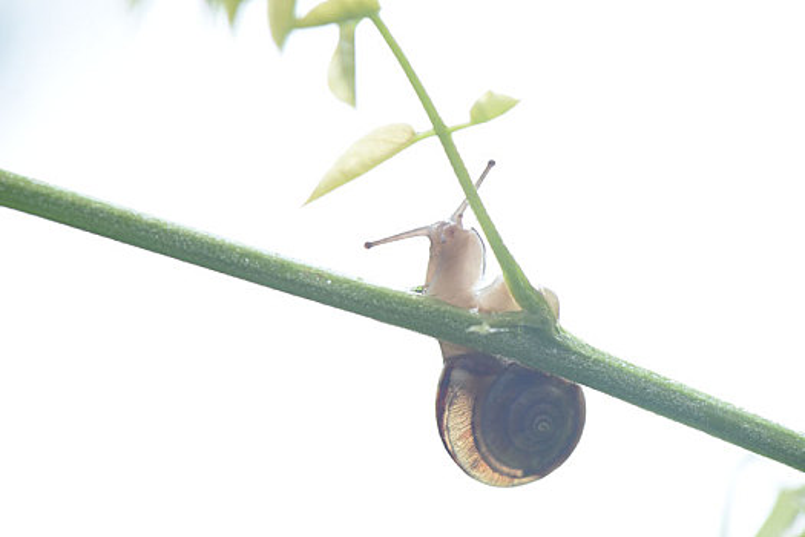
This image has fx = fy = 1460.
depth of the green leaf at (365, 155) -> 160 millimetres
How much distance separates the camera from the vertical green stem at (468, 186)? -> 155 millimetres
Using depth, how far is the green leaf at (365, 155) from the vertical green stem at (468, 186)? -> 13 millimetres
